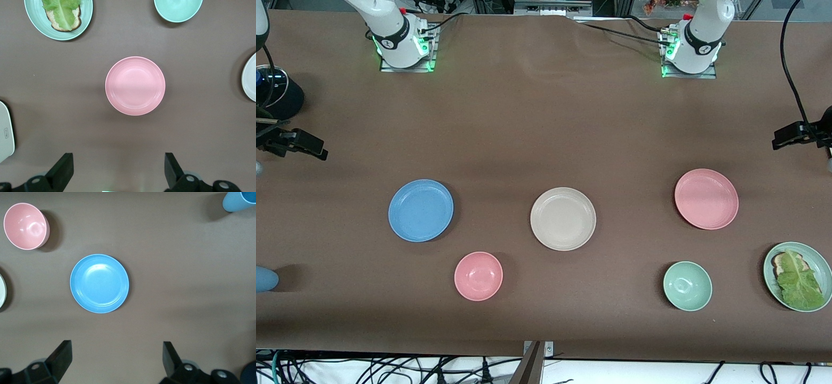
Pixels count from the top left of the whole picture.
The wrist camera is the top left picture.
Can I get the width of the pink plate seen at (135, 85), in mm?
199

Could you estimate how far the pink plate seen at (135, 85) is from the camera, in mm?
530

